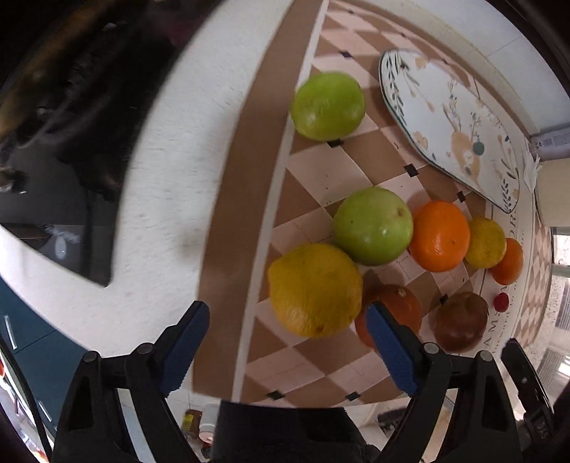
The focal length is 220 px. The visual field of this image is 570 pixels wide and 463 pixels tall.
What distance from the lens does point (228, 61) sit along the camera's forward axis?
0.169m

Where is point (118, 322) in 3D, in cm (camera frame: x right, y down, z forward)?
(-17.8, 8.6, 16.8)

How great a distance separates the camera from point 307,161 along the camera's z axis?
183 mm

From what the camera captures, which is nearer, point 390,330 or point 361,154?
point 390,330

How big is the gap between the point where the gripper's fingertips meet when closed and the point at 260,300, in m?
0.060

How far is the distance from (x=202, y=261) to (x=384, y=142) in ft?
0.682

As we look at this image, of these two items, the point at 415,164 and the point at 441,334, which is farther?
the point at 415,164

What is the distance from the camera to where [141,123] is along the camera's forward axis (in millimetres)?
162

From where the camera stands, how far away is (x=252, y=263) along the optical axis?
0.182m

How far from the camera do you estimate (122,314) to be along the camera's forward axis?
0.169 metres

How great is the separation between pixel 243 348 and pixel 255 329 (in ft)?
0.078

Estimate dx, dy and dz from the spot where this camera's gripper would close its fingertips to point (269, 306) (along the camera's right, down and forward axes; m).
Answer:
(-0.014, 0.022, 0.055)

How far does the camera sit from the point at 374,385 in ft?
0.665

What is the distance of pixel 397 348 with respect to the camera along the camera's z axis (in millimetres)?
73

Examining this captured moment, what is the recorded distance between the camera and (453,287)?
0.209 metres

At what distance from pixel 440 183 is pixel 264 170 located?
19.6cm

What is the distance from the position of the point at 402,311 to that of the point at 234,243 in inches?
5.64

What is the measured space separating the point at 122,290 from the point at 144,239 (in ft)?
0.198

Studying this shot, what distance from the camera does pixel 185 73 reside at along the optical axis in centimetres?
16.4

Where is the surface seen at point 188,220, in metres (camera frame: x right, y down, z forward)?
(-0.084, -0.018, 0.174)

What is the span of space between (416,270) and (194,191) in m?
0.230

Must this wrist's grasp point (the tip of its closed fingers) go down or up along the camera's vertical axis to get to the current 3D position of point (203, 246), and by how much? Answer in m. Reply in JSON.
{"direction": "up", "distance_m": 0.030}

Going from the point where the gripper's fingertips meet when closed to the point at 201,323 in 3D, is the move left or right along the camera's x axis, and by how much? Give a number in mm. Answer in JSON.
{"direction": "left", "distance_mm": 43}

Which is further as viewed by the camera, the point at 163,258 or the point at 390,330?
the point at 163,258

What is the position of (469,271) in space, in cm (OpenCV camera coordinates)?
(23.9, 3.9, 21.1)
